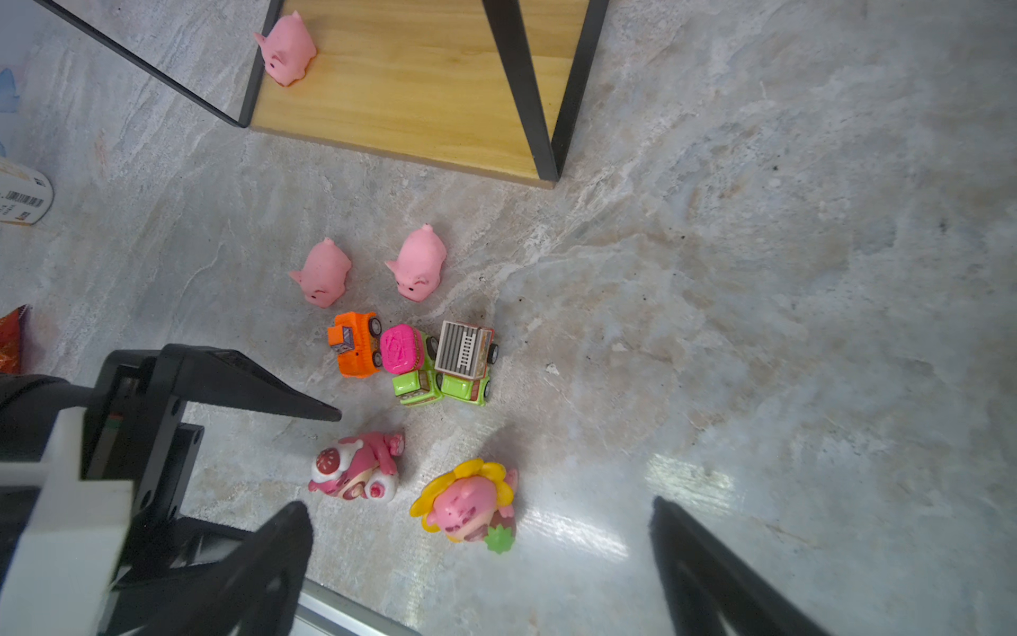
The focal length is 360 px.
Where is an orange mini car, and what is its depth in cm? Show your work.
Pixel: (355, 334)
Endpoints: (354, 312), (355, 376)
Apparent size = √((355 − 354)² + (376 − 312)²) = 64 px
Physical size ≈ 4.3 cm
Depth = focal length × physical size ÷ apparent size = 360 × 4.3 ÷ 64 = 24.2 cm
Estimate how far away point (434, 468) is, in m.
0.250
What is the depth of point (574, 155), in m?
0.239
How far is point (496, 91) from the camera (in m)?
0.248
